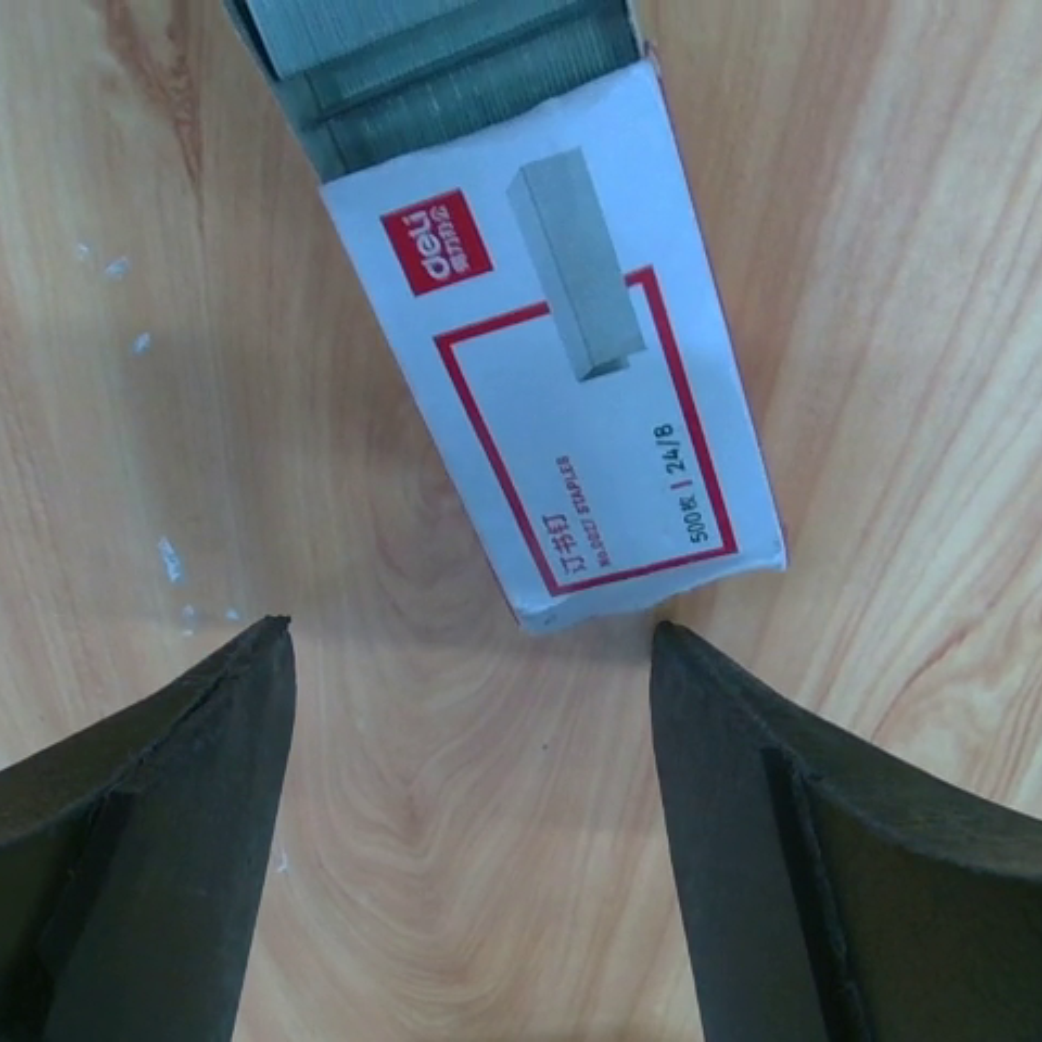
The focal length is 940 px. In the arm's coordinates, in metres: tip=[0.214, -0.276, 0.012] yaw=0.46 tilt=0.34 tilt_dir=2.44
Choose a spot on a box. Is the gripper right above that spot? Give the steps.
Box: pixel (517, 226)
Going straight down, the gripper lands at: (473, 623)
Error right in the picture ≈ 0.006 m
Error up in the picture ≈ 0.068 m
Picture right, in the arm's axes = (cos(yaw), sin(yaw)) = (cos(0.46), sin(0.46)) = (0.896, 0.444)
Picture up, in the arm's axes = (-sin(yaw), cos(yaw)) = (-0.444, 0.896)
Move = error right × picture right + error up × picture up = 0.006 × (0.896, 0.444) + 0.068 × (-0.444, 0.896) = (-0.025, 0.064) m
Target = tip + move = (0.214, -0.276) + (-0.025, 0.064) = (0.189, -0.212) m
Length of the move = √((-0.025)² + 0.064²) = 0.069 m
Lined up (within 0.02 m)? 0.069 ≥ 0.02, so no
